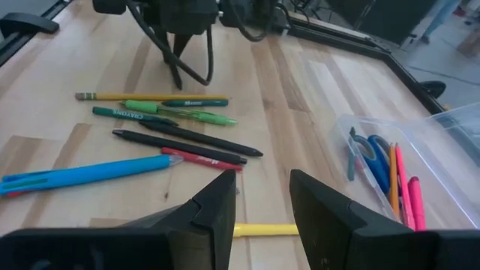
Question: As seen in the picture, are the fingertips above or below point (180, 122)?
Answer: below

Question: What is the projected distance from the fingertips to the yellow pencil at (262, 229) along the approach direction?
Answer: 0.082 metres

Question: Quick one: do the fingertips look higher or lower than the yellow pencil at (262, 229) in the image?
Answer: higher

